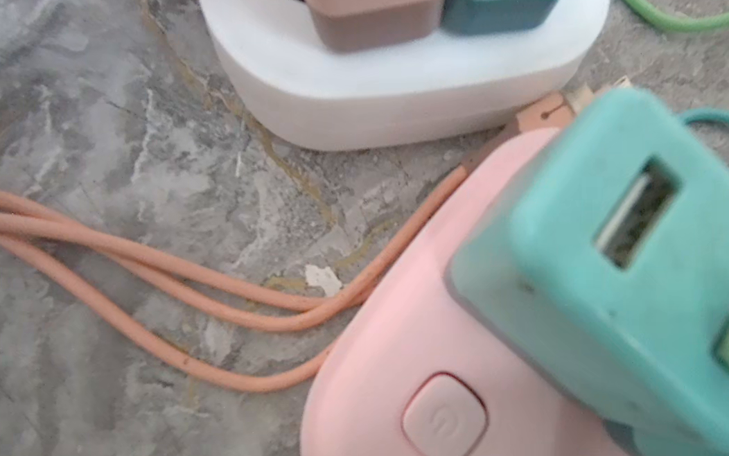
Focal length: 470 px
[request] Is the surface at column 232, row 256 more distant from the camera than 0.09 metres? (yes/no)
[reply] yes
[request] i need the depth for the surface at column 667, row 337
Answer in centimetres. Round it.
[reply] 4 centimetres
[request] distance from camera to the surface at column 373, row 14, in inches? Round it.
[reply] 4 inches
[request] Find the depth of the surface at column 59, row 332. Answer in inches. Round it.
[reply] 5 inches
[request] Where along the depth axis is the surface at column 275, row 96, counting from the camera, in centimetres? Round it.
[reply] 11 centimetres
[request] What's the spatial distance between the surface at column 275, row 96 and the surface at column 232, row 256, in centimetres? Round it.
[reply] 4 centimetres
